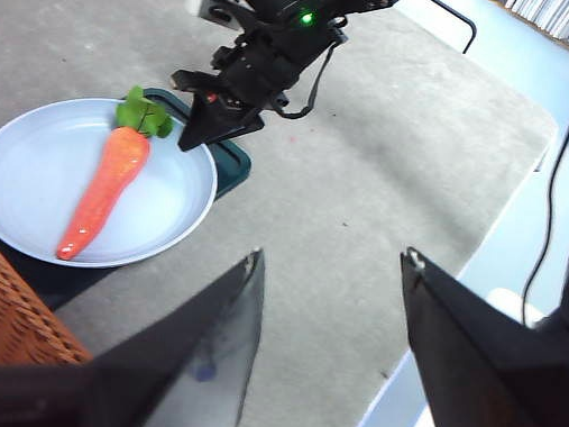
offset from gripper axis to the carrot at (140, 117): 19.6 centimeters to the left / 6.6 centimeters down.
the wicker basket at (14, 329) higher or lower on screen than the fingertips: Lower.
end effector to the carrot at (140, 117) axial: 39.1 centimeters.
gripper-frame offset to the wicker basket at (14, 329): 21.2 centimeters to the left / 15.0 centimeters down / 17.2 centimeters forward.
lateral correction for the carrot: Left.
